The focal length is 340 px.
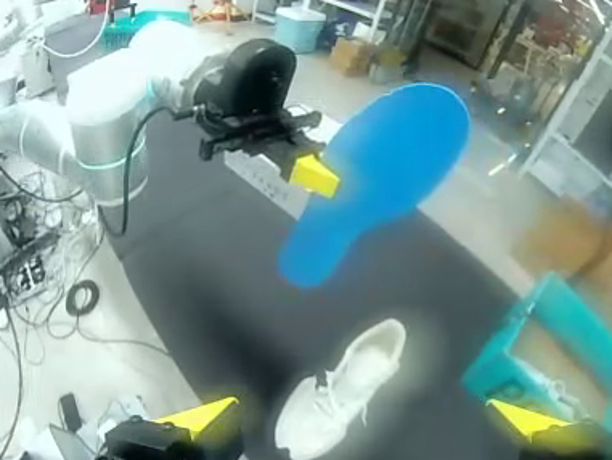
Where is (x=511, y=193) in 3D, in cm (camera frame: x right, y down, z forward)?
(163.6, -34.8, 238.6)

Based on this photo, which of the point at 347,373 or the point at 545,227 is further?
the point at 545,227

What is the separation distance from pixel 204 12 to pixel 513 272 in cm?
510.9

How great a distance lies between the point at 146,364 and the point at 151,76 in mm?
1241

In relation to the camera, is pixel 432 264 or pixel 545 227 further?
pixel 545 227

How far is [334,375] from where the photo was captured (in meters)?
0.485

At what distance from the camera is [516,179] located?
8.377 ft

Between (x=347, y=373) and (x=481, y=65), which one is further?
(x=481, y=65)

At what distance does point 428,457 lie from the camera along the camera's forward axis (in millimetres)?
470

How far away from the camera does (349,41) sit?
3108mm

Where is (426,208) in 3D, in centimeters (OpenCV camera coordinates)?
(77.8, -15.5, 212.6)

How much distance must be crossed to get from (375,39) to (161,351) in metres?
3.416

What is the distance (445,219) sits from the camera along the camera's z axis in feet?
6.819

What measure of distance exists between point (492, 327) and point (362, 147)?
2.046ft

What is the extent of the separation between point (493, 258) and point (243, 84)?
2.048m

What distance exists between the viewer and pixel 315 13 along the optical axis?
3476mm

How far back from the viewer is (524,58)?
11.957 feet

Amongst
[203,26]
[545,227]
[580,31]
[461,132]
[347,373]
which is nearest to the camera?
[461,132]

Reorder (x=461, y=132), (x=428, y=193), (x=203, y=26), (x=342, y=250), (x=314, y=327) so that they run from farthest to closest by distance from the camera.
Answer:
(x=203, y=26) → (x=314, y=327) → (x=342, y=250) → (x=428, y=193) → (x=461, y=132)

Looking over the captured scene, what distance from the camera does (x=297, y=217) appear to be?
0.805m

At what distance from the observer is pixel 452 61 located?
4.579 metres

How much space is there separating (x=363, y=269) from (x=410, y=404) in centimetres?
30.8

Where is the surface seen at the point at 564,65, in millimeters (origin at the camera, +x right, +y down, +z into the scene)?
(3096, -2311, 3035)
